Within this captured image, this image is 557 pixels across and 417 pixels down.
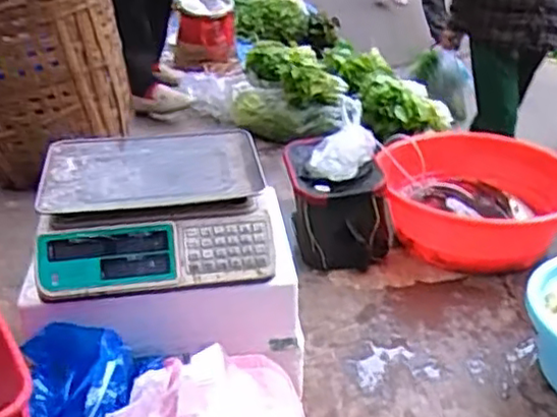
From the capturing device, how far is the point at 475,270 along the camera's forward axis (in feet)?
4.74

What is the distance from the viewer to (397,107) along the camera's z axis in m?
1.86

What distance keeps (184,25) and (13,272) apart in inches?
52.61

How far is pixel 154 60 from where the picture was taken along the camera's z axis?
2.42 m

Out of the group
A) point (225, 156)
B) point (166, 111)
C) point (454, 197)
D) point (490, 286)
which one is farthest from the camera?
point (166, 111)

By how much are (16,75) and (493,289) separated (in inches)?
47.06

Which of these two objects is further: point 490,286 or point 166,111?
point 166,111

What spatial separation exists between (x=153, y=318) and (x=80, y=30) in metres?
0.89

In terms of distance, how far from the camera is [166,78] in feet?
8.13

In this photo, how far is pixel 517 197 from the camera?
162.1 cm

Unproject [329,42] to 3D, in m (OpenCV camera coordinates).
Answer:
(0.192, -0.627, 2.583)

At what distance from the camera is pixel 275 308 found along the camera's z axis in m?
1.01

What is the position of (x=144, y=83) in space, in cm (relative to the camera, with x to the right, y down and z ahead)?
(-48.0, -44.7, 248.8)

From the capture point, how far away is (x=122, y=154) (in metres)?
1.13

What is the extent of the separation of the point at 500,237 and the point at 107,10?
105.5 centimetres

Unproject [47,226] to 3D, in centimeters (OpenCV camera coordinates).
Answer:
(-32.3, 2.5, 98.0)

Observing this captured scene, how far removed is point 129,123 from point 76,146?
76.5 cm

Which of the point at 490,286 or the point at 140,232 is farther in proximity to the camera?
the point at 490,286

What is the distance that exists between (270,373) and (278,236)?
7.86 inches

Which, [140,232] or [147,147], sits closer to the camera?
[140,232]

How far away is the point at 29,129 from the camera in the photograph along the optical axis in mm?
1750

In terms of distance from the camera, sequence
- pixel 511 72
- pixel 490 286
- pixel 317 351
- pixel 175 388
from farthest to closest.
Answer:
1. pixel 511 72
2. pixel 490 286
3. pixel 317 351
4. pixel 175 388

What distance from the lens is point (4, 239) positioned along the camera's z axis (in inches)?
65.49
